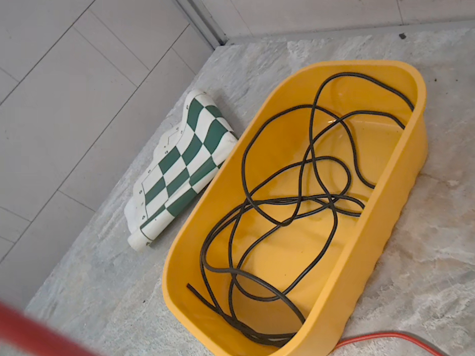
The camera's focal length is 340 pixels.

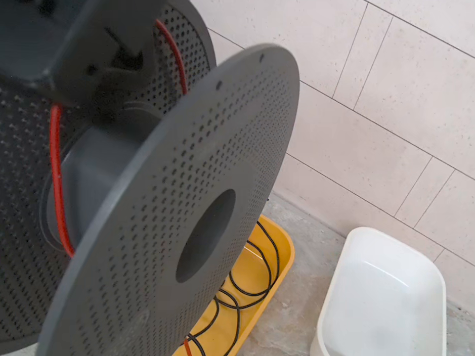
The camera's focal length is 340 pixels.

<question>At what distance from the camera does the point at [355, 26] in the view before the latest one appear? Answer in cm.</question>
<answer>Roughly 46.9 cm</answer>
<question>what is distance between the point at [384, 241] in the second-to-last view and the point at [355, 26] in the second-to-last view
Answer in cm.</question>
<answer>Roughly 33.9 cm</answer>
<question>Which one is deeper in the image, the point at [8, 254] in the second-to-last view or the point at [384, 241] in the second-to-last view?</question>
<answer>The point at [8, 254] in the second-to-last view</answer>
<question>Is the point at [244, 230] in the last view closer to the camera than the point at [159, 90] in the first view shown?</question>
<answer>Yes</answer>
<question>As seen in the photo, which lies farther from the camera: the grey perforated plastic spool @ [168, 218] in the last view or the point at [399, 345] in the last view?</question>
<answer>The point at [399, 345] in the last view</answer>
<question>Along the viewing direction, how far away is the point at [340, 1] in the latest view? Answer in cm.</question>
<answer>Roughly 46.3 cm</answer>
